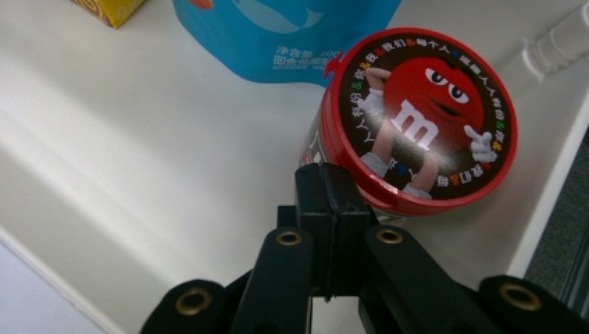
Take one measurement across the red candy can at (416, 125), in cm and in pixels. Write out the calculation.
Real span ≈ 5.8 cm
Opposite edges: (391, 214), (442, 35)
Apparent span = sqrt((442 - 391)^2 + (214 - 35)^2) = 186 px
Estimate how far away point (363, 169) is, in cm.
8.4
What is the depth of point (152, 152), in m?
0.159
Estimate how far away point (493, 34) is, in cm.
14.5
